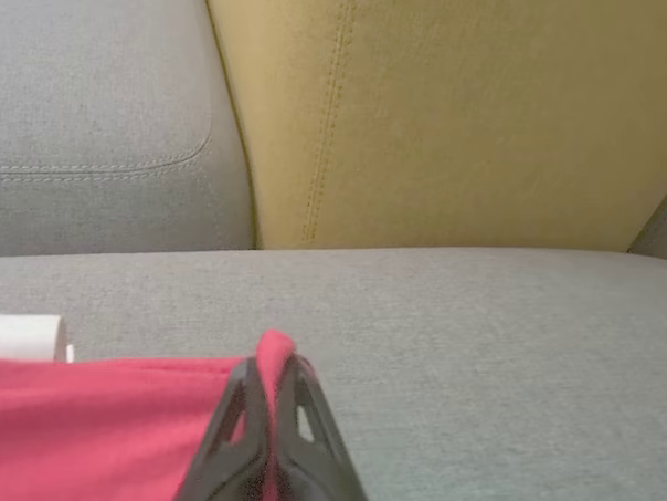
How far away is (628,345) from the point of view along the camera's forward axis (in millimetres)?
267

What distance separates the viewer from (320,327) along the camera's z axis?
23.6 cm

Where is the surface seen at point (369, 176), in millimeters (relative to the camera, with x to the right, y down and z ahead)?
(22, -47, 370)

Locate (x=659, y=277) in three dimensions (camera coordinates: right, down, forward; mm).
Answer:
(190, 17, 341)

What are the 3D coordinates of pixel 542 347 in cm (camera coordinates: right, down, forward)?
(9.3, 4.4, 25.3)

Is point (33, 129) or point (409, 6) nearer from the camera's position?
point (409, 6)

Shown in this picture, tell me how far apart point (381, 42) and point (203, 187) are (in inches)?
6.83

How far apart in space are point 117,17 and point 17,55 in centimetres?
13.8

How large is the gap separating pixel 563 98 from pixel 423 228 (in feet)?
0.371

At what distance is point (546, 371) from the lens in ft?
0.783

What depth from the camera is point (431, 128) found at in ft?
1.160

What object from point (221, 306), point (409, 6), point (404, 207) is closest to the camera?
point (221, 306)

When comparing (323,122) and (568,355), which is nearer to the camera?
(568,355)

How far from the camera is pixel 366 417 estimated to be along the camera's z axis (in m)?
0.195

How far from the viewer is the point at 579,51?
1.121 feet

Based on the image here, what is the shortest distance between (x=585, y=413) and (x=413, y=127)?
197mm

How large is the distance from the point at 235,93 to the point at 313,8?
7.96 inches

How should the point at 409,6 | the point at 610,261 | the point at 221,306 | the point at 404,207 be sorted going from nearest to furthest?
the point at 221,306 < the point at 409,6 < the point at 610,261 < the point at 404,207

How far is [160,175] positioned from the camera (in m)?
0.402

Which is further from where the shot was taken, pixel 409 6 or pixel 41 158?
pixel 41 158

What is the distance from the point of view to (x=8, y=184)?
35.9 centimetres

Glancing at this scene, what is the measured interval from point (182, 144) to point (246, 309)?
225mm

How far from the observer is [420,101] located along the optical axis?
341 millimetres
